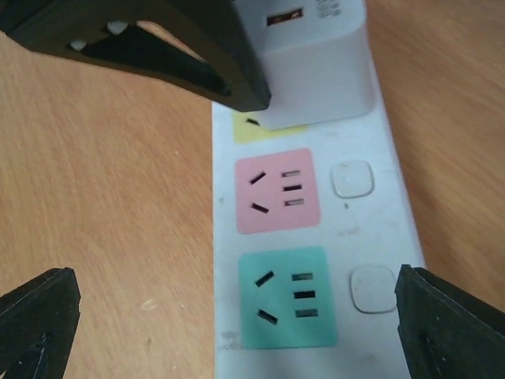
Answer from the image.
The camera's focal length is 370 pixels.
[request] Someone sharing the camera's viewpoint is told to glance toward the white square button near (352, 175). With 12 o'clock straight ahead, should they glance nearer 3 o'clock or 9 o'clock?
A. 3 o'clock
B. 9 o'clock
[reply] A.
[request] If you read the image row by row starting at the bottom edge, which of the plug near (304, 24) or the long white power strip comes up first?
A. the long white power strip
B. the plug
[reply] A.
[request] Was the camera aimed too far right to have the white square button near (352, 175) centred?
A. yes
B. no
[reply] B.
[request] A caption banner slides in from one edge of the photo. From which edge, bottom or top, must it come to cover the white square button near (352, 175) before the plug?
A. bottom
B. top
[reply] A.
